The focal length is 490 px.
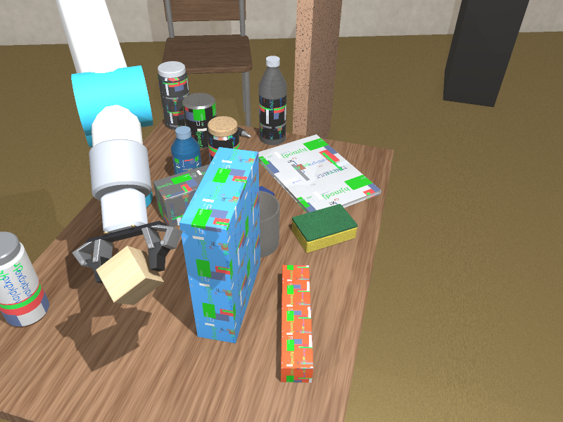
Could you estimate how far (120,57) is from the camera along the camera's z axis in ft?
2.04

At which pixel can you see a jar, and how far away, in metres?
(173,92), 1.148 metres

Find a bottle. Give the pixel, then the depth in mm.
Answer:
[272,103], 1103 mm

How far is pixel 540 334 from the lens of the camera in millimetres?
1784

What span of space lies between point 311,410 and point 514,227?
1.85 meters

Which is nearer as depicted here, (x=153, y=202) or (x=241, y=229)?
(x=241, y=229)

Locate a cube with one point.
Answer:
[129,276]

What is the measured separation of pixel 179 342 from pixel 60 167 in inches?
80.72

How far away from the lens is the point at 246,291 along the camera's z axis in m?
0.79

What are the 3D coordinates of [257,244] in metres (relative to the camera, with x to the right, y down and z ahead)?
(-0.040, 0.056, 0.831)

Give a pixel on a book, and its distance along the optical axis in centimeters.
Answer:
(316, 174), 107.0 centimeters

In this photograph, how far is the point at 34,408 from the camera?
2.204 ft

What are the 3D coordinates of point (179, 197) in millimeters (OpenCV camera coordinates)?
(-190, -25, 915)

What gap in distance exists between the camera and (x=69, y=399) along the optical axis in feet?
2.24

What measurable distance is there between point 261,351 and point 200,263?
18.9 cm

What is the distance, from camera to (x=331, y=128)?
2.84 meters

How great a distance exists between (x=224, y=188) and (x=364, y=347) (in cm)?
124.4

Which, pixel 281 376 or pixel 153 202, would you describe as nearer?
pixel 281 376

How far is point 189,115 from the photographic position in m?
1.10

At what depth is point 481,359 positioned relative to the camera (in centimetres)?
170.3
